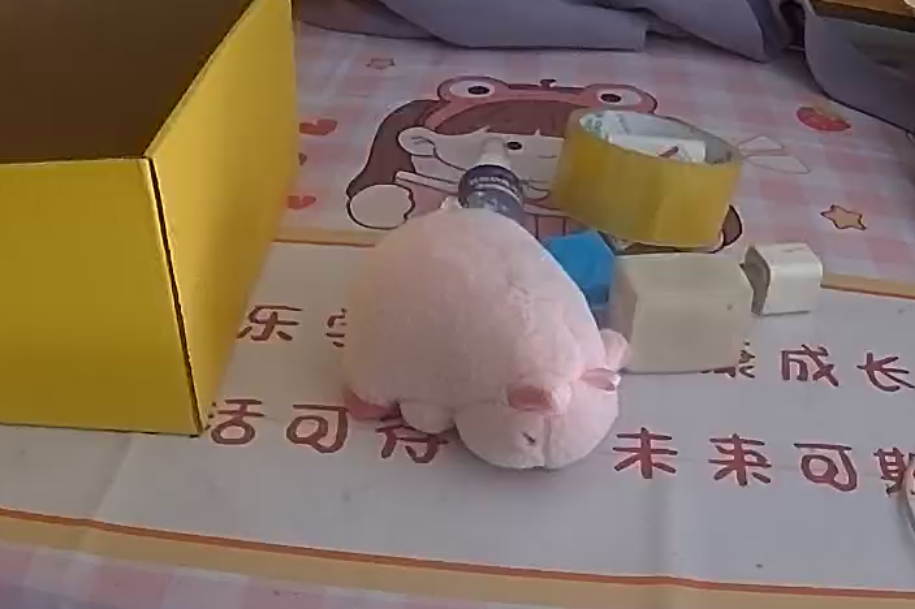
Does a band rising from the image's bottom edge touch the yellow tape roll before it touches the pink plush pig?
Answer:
no
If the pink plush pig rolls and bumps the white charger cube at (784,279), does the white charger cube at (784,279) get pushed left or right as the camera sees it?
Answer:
right
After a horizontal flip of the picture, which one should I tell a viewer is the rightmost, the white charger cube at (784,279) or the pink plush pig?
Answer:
the pink plush pig
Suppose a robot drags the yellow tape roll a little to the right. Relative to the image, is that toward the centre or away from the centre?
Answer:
away from the centre
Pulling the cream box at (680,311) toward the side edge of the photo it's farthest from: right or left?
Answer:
left
